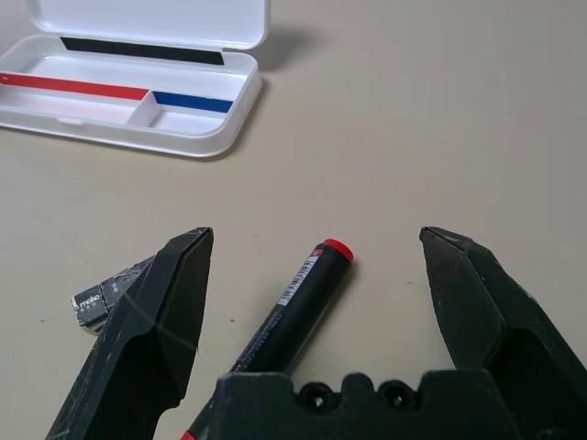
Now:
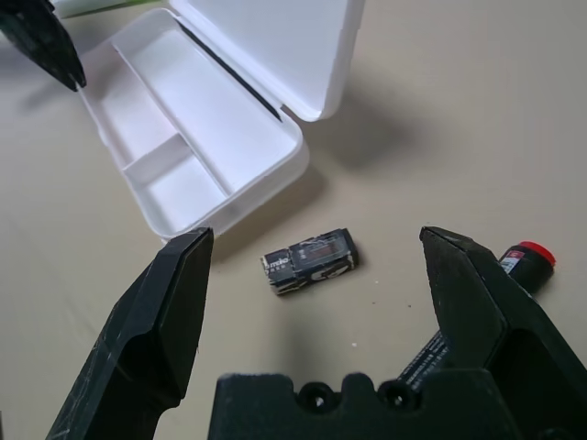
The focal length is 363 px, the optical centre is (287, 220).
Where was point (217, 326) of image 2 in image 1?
[22, 385]
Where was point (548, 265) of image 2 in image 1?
[344, 258]
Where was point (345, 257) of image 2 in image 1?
hidden
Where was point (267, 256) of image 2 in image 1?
[76, 296]
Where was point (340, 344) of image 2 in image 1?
hidden
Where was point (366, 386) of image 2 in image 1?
on the gripper
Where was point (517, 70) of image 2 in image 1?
[324, 87]
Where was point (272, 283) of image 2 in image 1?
[81, 324]
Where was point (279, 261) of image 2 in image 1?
[88, 299]
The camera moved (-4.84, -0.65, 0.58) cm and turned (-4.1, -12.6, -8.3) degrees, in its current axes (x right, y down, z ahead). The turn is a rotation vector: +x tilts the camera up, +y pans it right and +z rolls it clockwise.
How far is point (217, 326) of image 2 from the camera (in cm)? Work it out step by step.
Match in image 1: (22, 385)
Lens distortion: small
Corrected for the turn = (22, 385) rotated by (4.1, 12.6, 8.3) degrees = (118, 308)
Disparity in x = 118 - 217 = -99 px
Pixels from centre = 118 - 287 = -169 px
Depth = (focal length × move right - pixels from centre × move ahead) / disparity = (363 × (-4.84) - (-169) × 0.58) / (-99) = (-1756.92 - (-98.02)) / (-99) = -1658.9 / (-99) = 16.8 cm
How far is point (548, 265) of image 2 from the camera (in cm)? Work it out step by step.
Match in image 1: (344, 258)
Lens distortion: small
Corrected for the turn = (344, 258) rotated by (4.1, 12.6, 8.3) degrees = (425, 248)
Disparity in x = 425 - 548 = -123 px
Pixels from centre = 425 - 287 = 138 px
Depth = (focal length × move right - pixels from centre × move ahead) / disparity = (363 × (-4.84) - 138 × 0.58) / (-123) = (-1756.92 - 80.04) / (-123) = -1836.96 / (-123) = 14.9 cm
